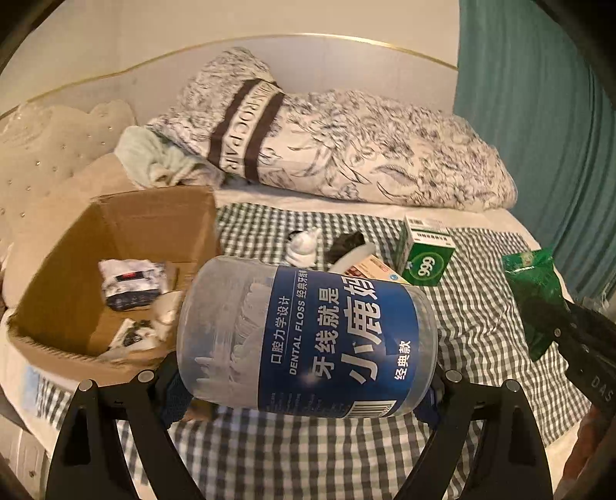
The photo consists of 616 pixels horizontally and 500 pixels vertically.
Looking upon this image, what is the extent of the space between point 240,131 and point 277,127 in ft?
0.277

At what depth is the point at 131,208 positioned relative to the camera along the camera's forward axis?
0.987 ft

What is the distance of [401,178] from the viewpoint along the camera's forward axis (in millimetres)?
523

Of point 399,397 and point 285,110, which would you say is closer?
point 399,397

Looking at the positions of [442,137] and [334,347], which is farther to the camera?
[442,137]

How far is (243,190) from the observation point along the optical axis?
2.031ft

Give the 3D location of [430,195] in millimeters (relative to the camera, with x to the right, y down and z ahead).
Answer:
(346, -181, 539)

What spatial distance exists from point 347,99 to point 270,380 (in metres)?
0.786

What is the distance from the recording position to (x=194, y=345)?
0.222 feet

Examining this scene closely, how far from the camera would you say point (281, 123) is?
486 mm

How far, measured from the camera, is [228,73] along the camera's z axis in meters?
0.590

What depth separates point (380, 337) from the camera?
0.233 feet

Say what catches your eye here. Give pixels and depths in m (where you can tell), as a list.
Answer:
- clear dental floss jar (308, 335)
- open cardboard box (66, 269)
- orange box (374, 269): 0.357 m

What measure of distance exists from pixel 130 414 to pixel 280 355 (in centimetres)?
5.4

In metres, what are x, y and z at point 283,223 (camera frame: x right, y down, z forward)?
(-0.032, -0.085, 0.491)

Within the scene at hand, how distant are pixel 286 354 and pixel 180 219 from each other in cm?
32.9

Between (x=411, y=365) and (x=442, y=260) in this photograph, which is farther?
(x=442, y=260)

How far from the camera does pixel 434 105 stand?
3.029ft
